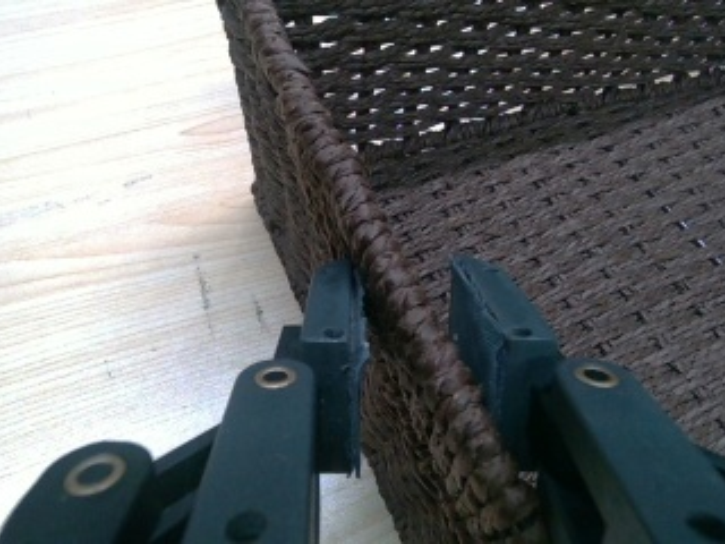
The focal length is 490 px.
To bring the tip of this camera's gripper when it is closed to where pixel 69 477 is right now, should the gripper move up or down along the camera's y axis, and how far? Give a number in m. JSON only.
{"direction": "down", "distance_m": 0.016}

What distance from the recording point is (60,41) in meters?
0.296

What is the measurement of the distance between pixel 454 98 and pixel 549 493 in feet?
0.654

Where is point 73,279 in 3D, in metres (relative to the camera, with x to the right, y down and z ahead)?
(-0.127, 0.004, 0.214)

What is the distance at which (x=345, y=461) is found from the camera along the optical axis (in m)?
0.079

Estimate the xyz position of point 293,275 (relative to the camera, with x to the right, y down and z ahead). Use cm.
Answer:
(-2.9, 0.1, 20.6)

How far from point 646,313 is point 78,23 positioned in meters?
0.362

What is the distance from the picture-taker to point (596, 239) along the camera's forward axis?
9.06 inches

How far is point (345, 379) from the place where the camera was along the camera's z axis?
7.5 centimetres

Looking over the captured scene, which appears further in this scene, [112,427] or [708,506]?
[112,427]

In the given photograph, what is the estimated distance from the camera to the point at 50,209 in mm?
232

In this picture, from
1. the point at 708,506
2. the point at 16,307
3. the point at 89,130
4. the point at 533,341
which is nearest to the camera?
the point at 708,506

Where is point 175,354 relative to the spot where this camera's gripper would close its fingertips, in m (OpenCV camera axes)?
(-0.084, 0.026, 0.085)

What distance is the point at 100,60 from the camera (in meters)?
0.290

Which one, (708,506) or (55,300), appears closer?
(708,506)

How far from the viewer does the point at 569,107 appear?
265mm

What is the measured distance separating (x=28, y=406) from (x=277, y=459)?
0.178m

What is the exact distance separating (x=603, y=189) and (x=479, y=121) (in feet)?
0.231

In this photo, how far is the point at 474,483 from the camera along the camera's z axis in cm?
7.2

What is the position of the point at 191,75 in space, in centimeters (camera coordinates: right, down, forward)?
(-10.1, -11.5, 28.7)

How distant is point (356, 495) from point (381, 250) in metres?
0.121

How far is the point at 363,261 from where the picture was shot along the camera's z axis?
91mm

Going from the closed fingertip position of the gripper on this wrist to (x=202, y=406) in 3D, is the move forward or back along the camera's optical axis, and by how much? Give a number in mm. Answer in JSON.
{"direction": "forward", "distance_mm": 75}

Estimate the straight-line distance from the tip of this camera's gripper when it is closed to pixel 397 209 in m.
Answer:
0.120

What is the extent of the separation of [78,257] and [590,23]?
260 millimetres

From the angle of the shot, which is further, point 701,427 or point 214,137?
point 214,137

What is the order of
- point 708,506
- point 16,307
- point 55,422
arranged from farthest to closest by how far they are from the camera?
point 16,307 → point 55,422 → point 708,506
